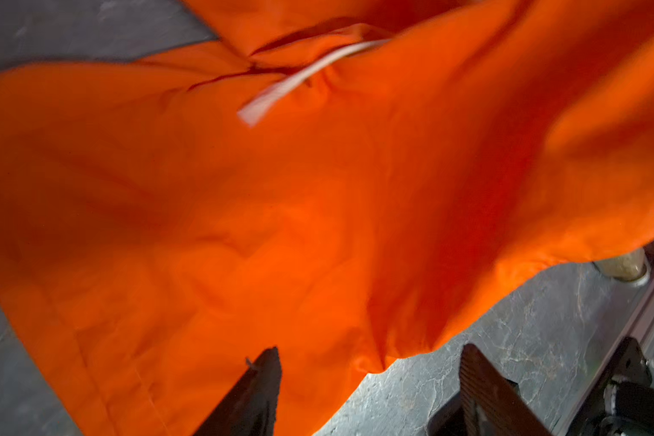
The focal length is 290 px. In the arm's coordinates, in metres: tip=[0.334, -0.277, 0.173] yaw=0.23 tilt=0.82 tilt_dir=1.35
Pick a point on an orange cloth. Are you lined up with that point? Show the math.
Orange cloth: pixel (175, 239)
Going straight down, the gripper lands at: (284, 313)
Error right in the image ≈ -0.079 m
Error up in the image ≈ 0.049 m
Image right, in the arm's axes = (cos(yaw), sin(yaw)) = (cos(0.23), sin(0.23)) = (0.974, 0.228)
Image up, in the arm's axes = (-sin(yaw), cos(yaw)) = (-0.228, 0.974)
Move = error right × image right + error up × image up = -0.079 × (0.974, 0.228) + 0.049 × (-0.228, 0.974) = (-0.088, 0.030) m
New position = tip + move = (0.334, -0.277) + (-0.088, 0.030) = (0.246, -0.247) m
Distance to move = √((-0.088)² + 0.030²) = 0.093 m
Lined up (within 0.02 m)? 0.093 ≥ 0.02, so no
